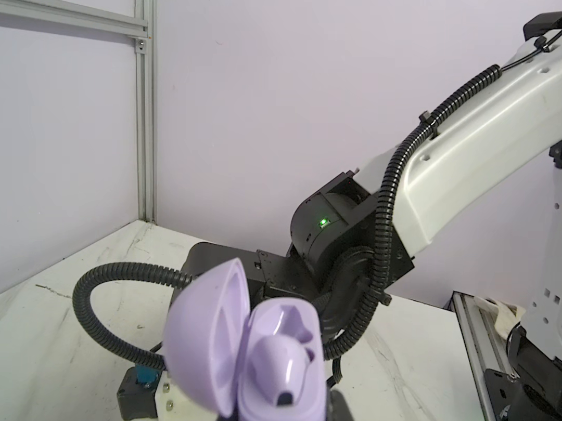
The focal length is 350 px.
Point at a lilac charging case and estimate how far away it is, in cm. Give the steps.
Location: (244, 359)
Edge pixels: (212, 410), (318, 323)
Span in the image = √((318 - 212)² + (410 - 323)²) = 137 px
True span ≈ 3.2 cm
Depth = focal length × true span / span in the image = 350 × 3.2 / 137 = 8.2 cm
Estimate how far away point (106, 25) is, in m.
0.622
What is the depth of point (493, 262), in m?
0.696
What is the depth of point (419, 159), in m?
0.237
